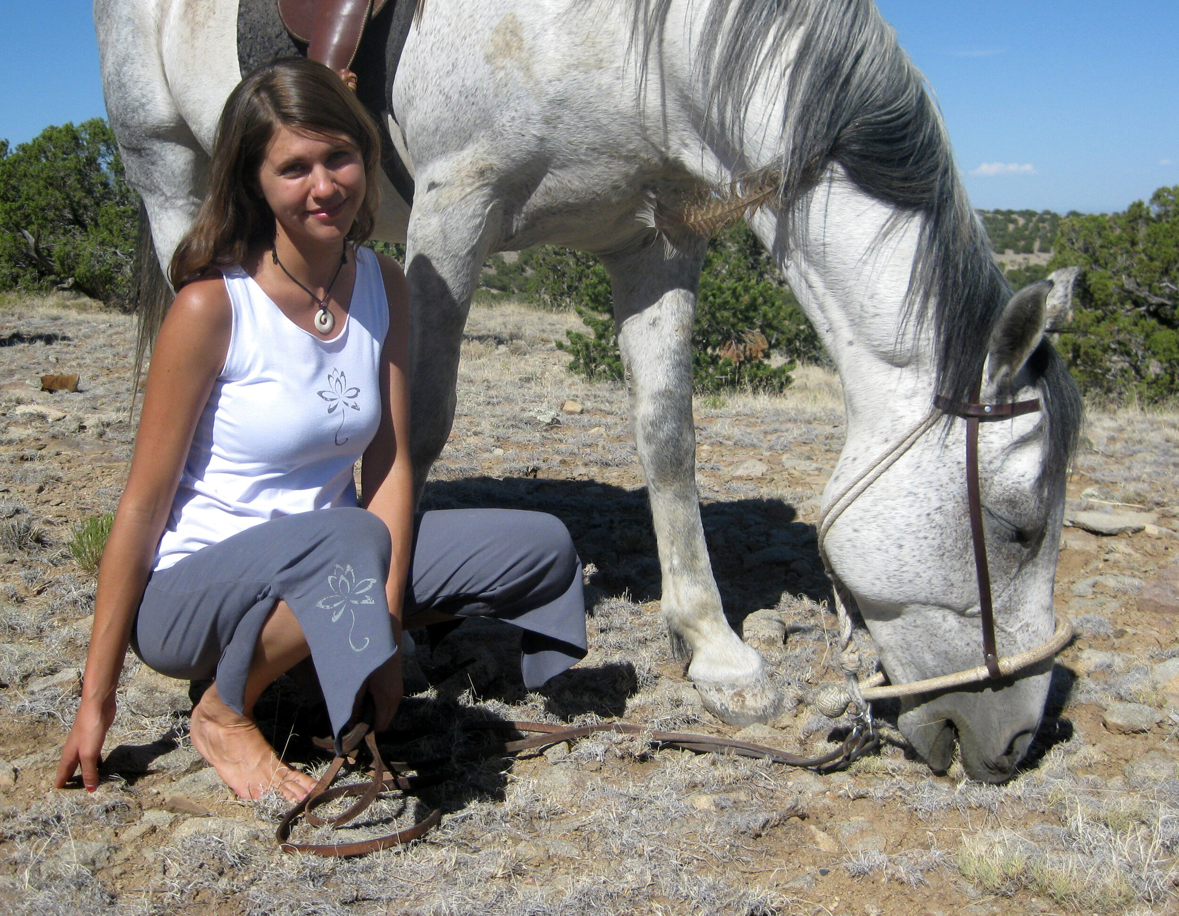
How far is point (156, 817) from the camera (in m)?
1.918
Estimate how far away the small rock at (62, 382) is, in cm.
603.5
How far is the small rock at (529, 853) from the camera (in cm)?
185.9
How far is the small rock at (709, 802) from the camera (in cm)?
209.2
